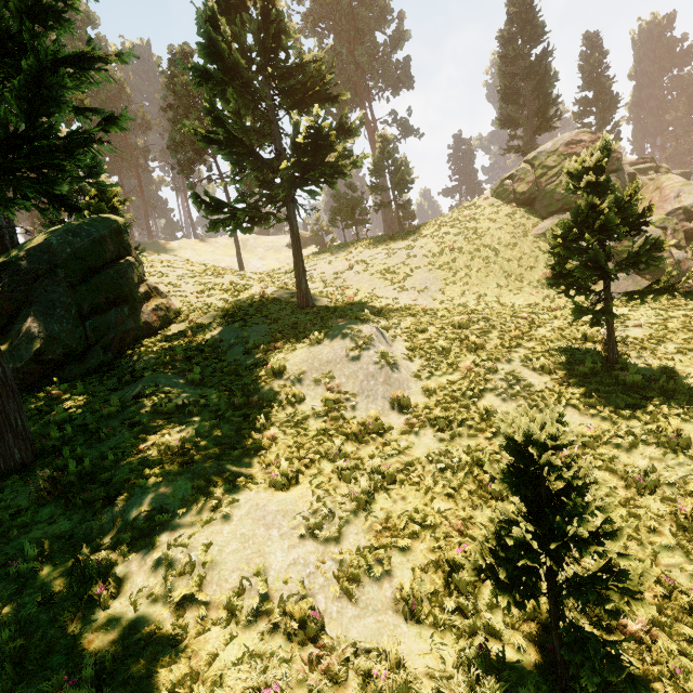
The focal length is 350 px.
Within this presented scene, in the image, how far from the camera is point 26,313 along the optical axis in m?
11.6

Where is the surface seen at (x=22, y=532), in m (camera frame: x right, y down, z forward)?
(-5.73, 3.28, 6.12)

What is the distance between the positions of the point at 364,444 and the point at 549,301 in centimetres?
1616

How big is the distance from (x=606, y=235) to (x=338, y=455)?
29.8 feet

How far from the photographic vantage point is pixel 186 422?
916 centimetres

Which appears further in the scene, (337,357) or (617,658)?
(337,357)

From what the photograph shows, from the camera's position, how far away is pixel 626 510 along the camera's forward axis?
6559mm

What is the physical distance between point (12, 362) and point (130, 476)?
7.60 metres

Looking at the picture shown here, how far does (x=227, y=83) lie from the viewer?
15.0 meters

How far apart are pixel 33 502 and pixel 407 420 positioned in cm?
833

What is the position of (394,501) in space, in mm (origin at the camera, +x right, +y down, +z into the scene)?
(996, 3211, 7160)

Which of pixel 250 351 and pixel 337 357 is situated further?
pixel 250 351

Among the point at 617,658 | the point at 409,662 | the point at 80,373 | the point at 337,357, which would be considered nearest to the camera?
the point at 617,658

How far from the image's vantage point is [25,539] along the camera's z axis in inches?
236

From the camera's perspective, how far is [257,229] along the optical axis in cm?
7194

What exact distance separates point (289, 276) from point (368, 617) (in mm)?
26683

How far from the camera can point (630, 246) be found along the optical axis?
753 inches

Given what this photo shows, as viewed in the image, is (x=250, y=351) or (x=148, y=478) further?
(x=250, y=351)

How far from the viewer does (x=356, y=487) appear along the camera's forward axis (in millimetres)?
7285

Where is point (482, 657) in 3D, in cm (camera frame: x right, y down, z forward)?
(178, 408, 454)

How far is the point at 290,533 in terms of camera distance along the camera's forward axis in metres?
6.12

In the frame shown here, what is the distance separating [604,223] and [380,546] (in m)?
9.31

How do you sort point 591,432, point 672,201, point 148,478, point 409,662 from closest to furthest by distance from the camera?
point 409,662
point 148,478
point 591,432
point 672,201
